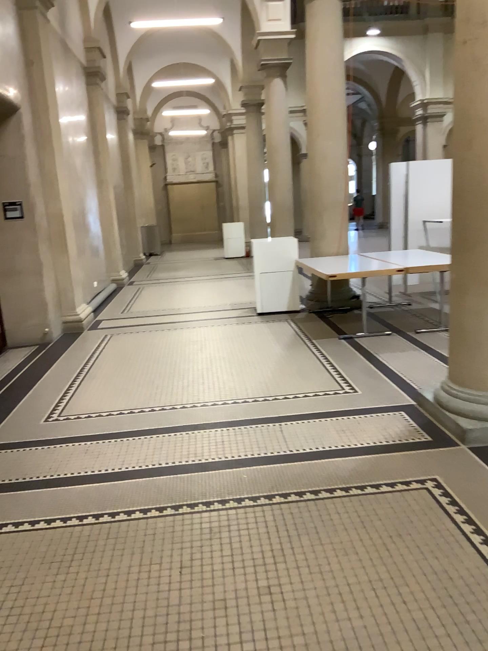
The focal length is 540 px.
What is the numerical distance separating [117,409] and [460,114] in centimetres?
310

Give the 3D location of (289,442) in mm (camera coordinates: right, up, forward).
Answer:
(296, -784, 3428)

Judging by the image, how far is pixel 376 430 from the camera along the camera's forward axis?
352 cm

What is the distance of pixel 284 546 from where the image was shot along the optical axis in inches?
94.3

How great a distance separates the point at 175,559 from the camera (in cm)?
237

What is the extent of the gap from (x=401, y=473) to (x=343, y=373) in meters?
1.73

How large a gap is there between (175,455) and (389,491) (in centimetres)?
130

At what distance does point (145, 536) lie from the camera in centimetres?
255

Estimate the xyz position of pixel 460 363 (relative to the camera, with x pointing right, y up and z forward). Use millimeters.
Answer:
(1374, -287, 3432)

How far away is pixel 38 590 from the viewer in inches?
87.6

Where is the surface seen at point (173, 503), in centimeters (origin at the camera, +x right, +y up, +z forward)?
(-36, -95, 279)

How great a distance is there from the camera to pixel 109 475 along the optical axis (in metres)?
3.14

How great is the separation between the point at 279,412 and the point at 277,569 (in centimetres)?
173

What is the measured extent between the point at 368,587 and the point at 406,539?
14.6 inches

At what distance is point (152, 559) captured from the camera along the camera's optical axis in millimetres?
2379

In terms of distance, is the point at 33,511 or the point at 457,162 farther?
the point at 457,162

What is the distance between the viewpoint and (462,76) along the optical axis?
10.2 feet

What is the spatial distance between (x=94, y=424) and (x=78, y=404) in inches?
18.8

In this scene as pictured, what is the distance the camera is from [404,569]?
2193 millimetres
